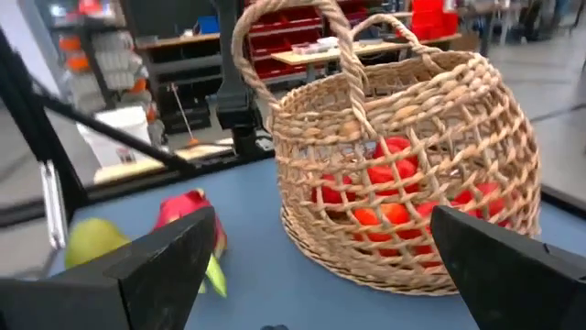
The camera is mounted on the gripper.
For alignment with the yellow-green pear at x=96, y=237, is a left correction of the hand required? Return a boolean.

True

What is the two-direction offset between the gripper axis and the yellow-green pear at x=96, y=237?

Move the gripper 27.5 cm left and 17.1 cm down.

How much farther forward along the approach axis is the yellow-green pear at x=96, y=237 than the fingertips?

About 23.7 cm along the axis.

